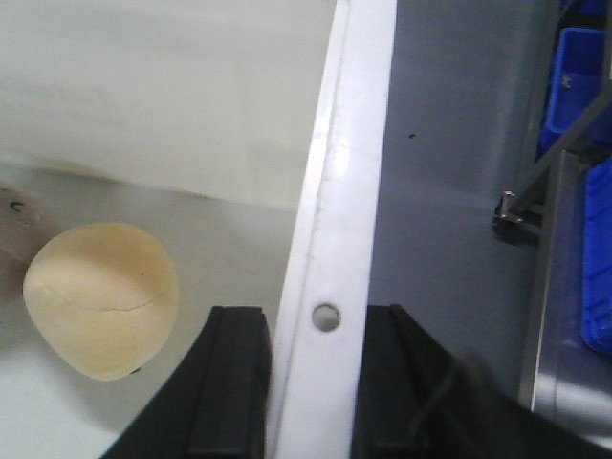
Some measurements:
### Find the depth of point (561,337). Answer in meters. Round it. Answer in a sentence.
Measured from the camera, point (561,337) is 0.80 m away.

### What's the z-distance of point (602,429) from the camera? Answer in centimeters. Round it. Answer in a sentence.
The depth of point (602,429) is 71 cm.

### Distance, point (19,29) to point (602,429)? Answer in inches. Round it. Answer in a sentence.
The segment joining point (19,29) and point (602,429) has a length of 34 in.

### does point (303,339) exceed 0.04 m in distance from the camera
yes

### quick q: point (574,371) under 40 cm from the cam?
no

